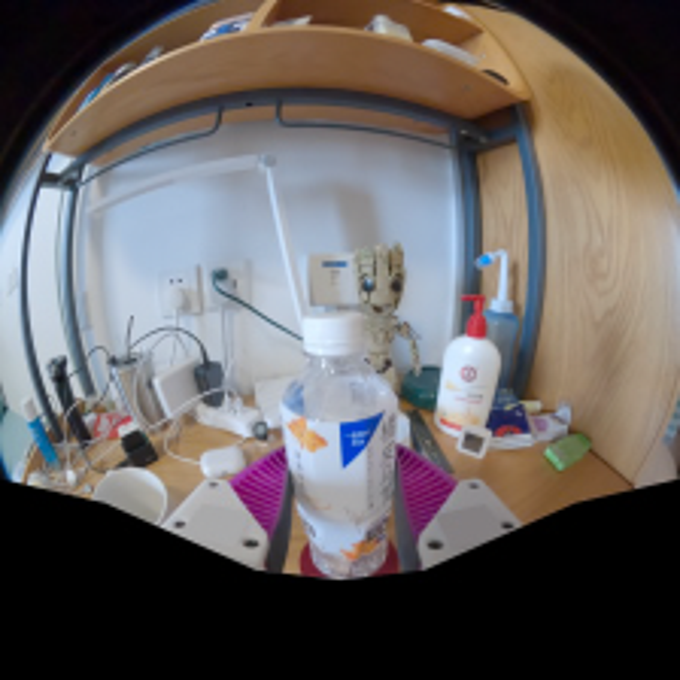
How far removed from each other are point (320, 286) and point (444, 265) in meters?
0.282

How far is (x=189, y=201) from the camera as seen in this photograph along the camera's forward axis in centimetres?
36.3

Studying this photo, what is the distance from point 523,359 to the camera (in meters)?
0.388

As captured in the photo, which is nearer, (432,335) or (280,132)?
(280,132)

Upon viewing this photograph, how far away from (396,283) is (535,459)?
31.5 centimetres

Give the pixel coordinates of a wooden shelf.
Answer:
(289, 77)

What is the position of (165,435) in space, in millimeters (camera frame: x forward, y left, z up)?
(329, 278, -153)

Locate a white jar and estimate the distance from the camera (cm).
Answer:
(465, 387), 31.2 cm

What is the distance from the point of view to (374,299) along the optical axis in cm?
33.1

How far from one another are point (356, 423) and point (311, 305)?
1.125ft

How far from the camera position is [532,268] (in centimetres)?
34.2

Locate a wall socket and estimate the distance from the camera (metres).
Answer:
[183, 292], 0.398 metres

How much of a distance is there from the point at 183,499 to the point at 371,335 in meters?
0.335

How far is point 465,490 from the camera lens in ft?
0.273

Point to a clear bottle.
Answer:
(341, 456)

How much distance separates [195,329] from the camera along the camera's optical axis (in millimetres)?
425

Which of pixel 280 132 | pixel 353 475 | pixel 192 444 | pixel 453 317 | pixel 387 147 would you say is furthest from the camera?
pixel 453 317

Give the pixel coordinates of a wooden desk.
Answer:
(608, 475)

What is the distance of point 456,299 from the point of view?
53.4 centimetres

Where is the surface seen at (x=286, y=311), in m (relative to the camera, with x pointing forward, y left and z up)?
(0.461, 0.097, 0.048)

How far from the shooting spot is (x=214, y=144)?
0.338m

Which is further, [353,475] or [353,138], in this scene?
[353,138]

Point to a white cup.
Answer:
(129, 490)
